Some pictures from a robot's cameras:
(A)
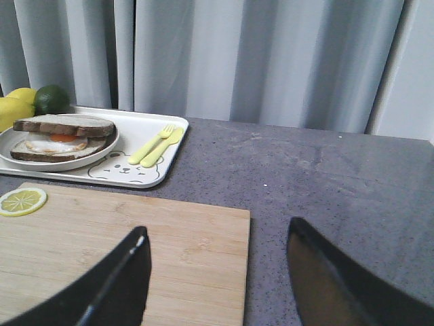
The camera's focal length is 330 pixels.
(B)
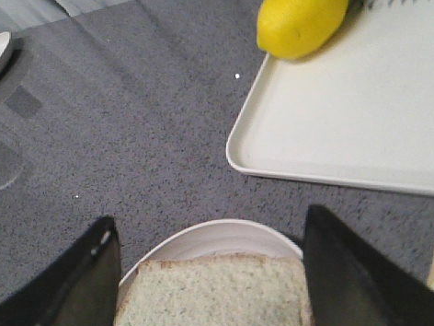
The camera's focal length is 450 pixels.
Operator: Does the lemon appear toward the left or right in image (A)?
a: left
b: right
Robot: a: left
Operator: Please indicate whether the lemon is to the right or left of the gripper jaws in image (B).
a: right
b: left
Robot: a: right
